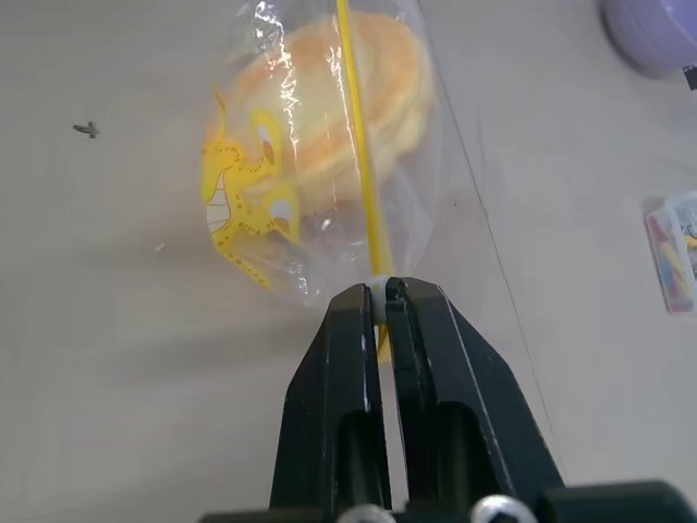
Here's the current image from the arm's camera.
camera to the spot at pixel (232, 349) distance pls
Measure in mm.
171

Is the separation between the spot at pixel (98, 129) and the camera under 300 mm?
Yes

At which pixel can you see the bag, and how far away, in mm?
(263, 218), 149 mm

